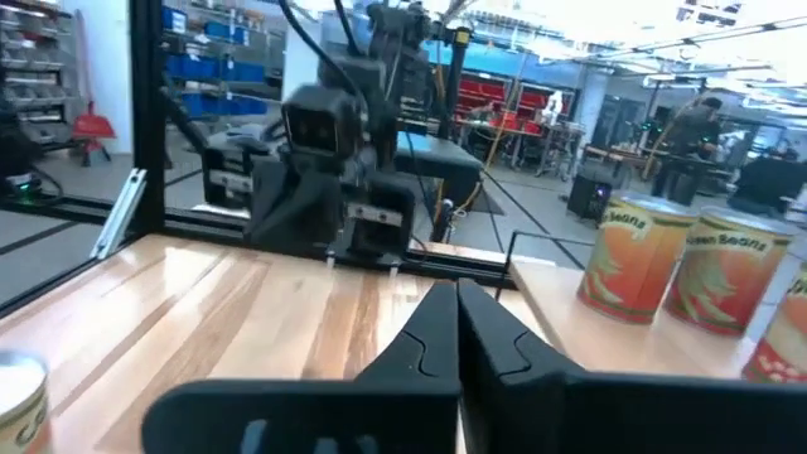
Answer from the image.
The gripper needs to line up with the orange-to-yellow label at (733, 257); what side-to-side move does that take? (in centimetres) Use a full sentence.
Measured sideways from the fingers, the position of the orange-to-yellow label at (733, 257) is 26.4 centimeters to the right.
How much lateral travel brings the tool tip in line with the can at (646, 225)? (in centimetres) Use a full sentence.
For the fingers to line up with the can at (646, 225), the hand should shift 18.1 centimeters to the right.
Please estimate how far the orange-to-yellow label at (733, 257) lies ahead of the gripper tips along its pointing axis. (in centimetres) Use a full sentence.
Looking down the gripper's axis, the fingertips are behind the orange-to-yellow label at (733, 257) by 21.5 centimeters.
Teleop check — nudging the hand 40 centimeters forward, would it still be short of the can at (646, 225)?
no
